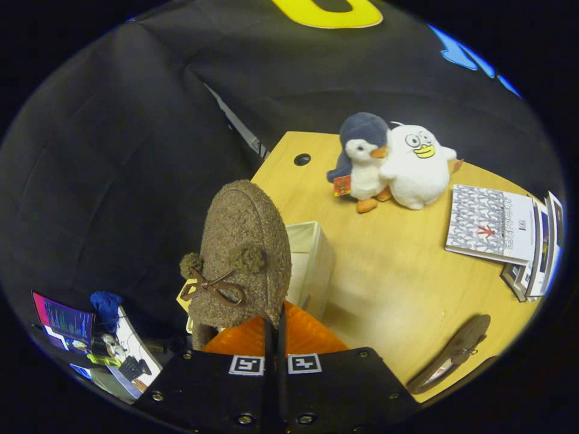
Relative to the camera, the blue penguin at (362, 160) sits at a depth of 13.2 inches.
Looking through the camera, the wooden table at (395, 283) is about 13.4 inches away.
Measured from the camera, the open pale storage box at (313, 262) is 10.6 inches away.
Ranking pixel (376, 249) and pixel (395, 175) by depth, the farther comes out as pixel (376, 249).
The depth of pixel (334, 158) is 23.4 inches.
